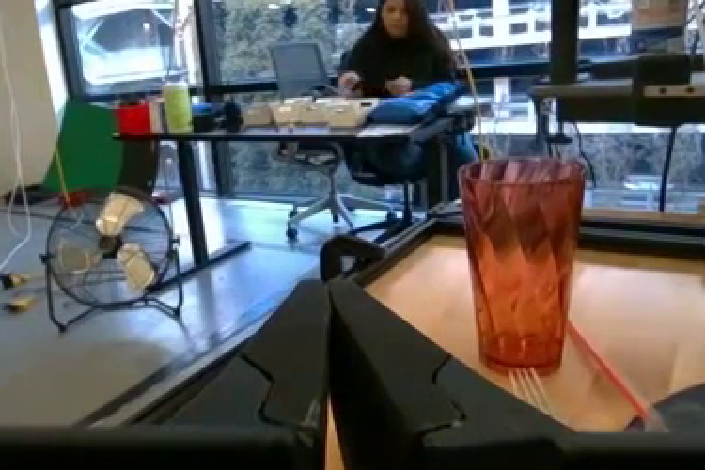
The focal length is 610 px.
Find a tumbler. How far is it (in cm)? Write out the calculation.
Pixel: (525, 260)
Edges: (521, 158), (521, 367)
Apparent size = 367 - 158 = 209 px
True size ~ 16.3 cm
Distance = focal length * true size / apparent size = 610 * 16.3 / 209 = 47.6 cm
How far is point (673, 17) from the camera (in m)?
1.203
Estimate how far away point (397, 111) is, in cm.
219.9
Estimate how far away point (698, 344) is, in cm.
48.6
